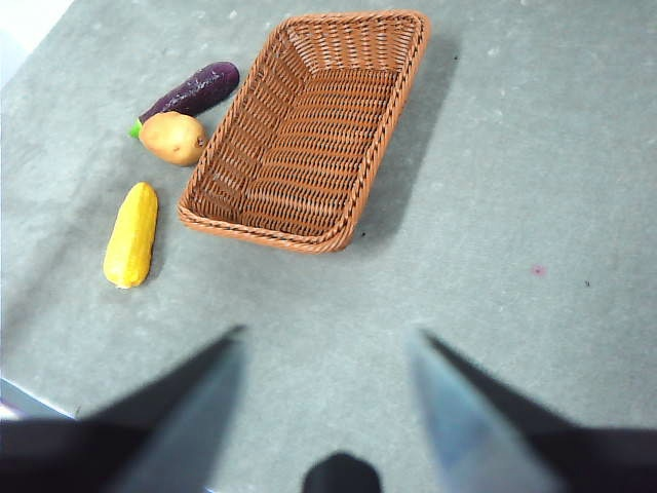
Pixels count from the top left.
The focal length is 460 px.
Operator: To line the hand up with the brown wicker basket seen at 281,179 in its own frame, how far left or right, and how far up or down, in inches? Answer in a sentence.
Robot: Aligning the claw with the brown wicker basket seen at 281,179 in the end effector's frame takes 2.3 inches left and 1.7 inches down.
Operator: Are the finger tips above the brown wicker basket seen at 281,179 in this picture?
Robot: No.
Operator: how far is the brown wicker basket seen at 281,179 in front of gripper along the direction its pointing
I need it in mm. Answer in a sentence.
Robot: The axial distance from the jaws to the brown wicker basket seen at 281,179 is 382 millimeters.
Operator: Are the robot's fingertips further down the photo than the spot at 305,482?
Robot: No.
